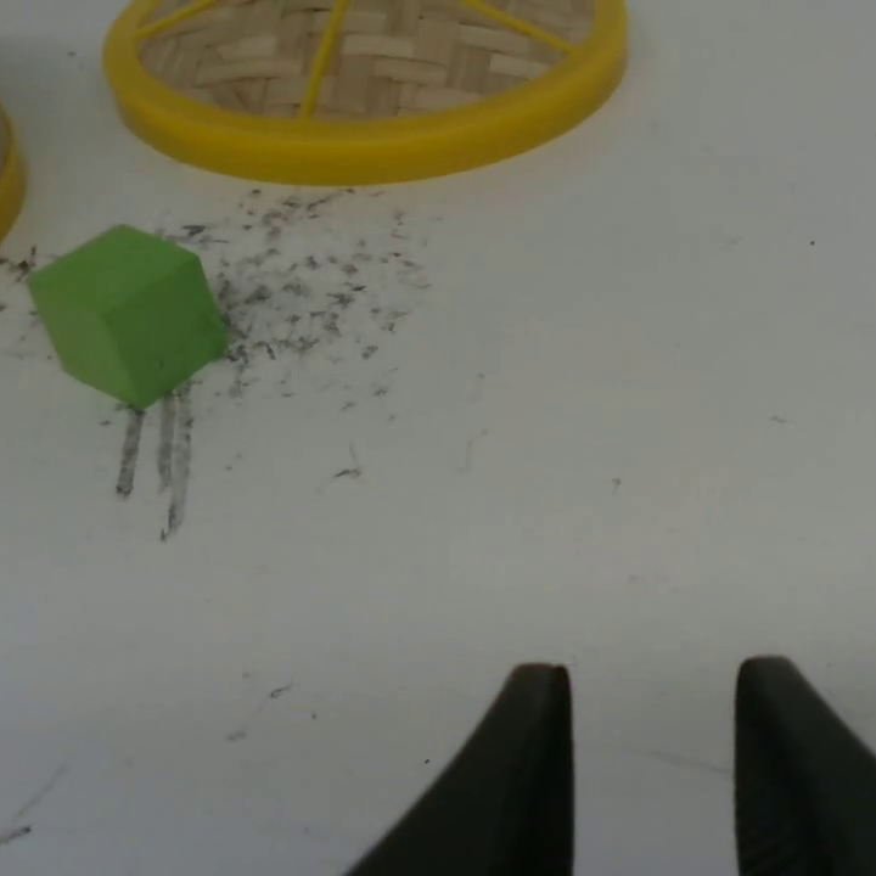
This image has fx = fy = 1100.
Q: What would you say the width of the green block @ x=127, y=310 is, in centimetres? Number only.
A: 4.4
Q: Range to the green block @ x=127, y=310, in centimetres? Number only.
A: 27.7
